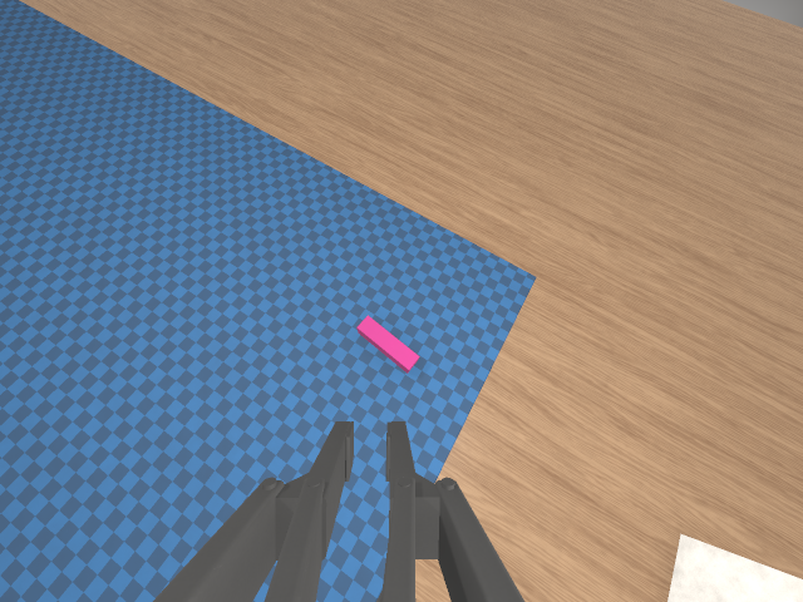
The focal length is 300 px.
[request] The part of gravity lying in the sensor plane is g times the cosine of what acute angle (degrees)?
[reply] 68 degrees.
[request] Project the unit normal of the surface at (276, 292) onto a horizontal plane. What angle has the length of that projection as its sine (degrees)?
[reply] 0 degrees.
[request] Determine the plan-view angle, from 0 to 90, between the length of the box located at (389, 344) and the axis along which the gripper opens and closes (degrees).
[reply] 38 degrees.
